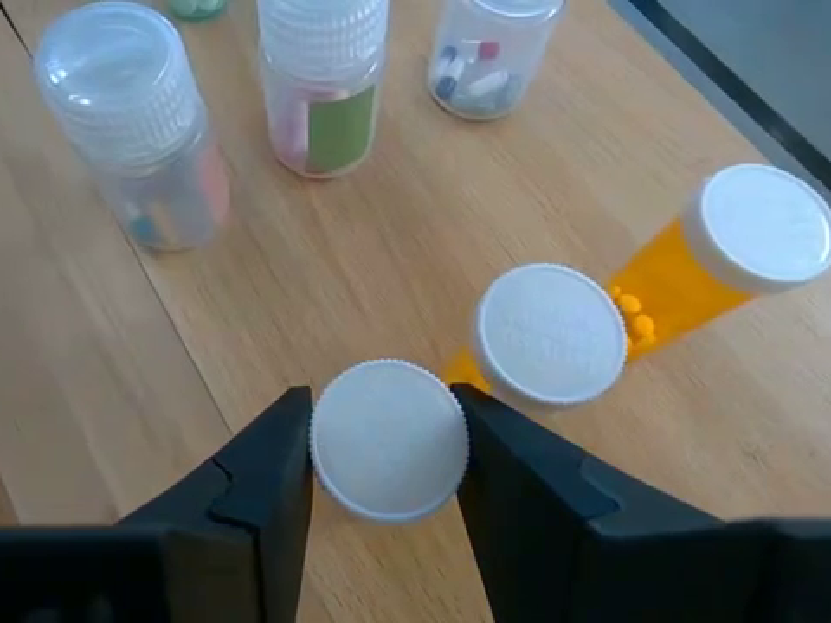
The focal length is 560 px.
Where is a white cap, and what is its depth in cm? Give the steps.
Location: (386, 435)
Edge pixels: (389, 360), (389, 521)
Apparent size = 521 - 360 = 161 px
True size ≈ 2.6 cm
Distance from the camera = focal length * true size / apparent size = 560 * 2.6 / 161 = 9.0 cm
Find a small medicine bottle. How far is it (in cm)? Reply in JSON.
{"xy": [113, 71], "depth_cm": 17.9}
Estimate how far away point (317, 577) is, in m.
0.263
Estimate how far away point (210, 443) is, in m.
0.282
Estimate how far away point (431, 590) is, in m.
0.263
